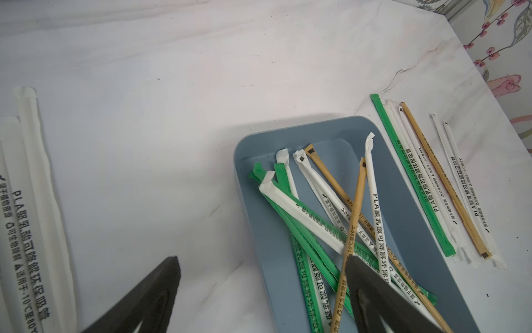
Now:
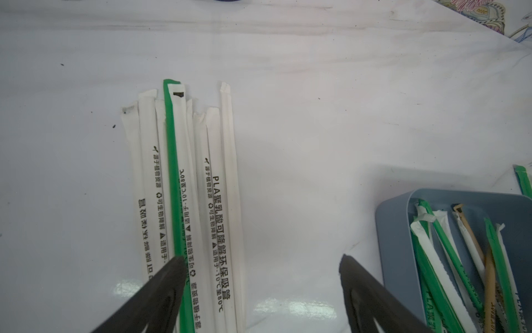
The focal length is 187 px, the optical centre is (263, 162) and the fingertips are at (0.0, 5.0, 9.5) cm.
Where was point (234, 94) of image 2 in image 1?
[42, 96]
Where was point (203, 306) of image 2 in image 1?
out of view
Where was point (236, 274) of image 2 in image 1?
[56, 288]
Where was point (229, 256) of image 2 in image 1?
[44, 272]
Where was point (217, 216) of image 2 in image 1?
[23, 233]
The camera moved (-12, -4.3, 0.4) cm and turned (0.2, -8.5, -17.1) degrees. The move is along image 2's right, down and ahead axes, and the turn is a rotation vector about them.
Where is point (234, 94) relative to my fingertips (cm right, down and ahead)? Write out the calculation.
Same point in image 1: (42, 96)
Lens distortion: small
Without the rotation = (42, 96) rotated by (-0.2, 8.5, 17.1) degrees = (122, 56)
Disparity in x = 122 - 234 = -112 px
Pixels from centre = 122 - 263 = -141 px
Depth = (focal length * move right - pixels from centre * move ahead) / disparity = (187 * (-12) - (-141) * 0.4) / (-112) = (-2244 - (-56.4)) / (-112) = -2187.6 / (-112) = 19.5 cm
Right of the camera ~ -3.1 cm
Down from the camera ~ -6.7 cm
Offset = (right, down, depth) - fingertips = (-3.1, -6.7, 19.5) - (0.0, 5.0, 9.5) = (-3.1, -11.7, 10.0) cm
Would the fingertips close on that exact spot? no
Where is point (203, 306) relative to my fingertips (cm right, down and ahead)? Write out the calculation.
Same point in image 1: out of view, so can't triangulate
Depth by eye ~ 13.9 cm
Right of the camera ~ -4.5 cm
Down from the camera ~ 10.0 cm
Offset = (right, down, depth) - fingertips = (-4.5, 10.0, 13.9) - (0.0, 5.0, 9.5) = (-4.5, 5.0, 4.4) cm
Would the fingertips close on that exact spot? no
